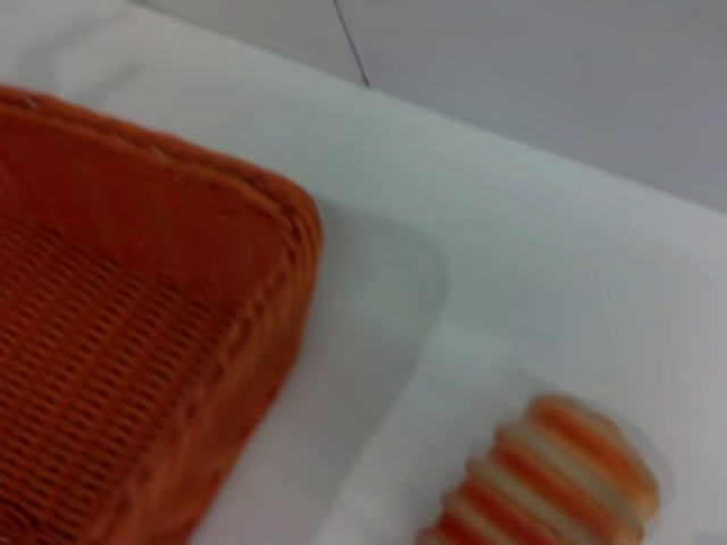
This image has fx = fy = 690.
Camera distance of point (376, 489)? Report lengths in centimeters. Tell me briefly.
The z-distance from the camera to point (376, 489) is 28.3cm.
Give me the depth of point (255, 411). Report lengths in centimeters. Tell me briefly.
In camera coordinates, point (255, 411) has a depth of 29.2cm.
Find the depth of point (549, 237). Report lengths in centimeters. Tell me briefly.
Point (549, 237) is at a depth of 31.9cm.
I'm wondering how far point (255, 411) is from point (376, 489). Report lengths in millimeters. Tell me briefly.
The distance from point (376, 489) to point (255, 411) is 60mm.
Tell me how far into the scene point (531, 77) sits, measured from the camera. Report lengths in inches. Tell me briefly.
Point (531, 77) has a depth from the camera of 12.1in.
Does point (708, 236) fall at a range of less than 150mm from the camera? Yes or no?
no
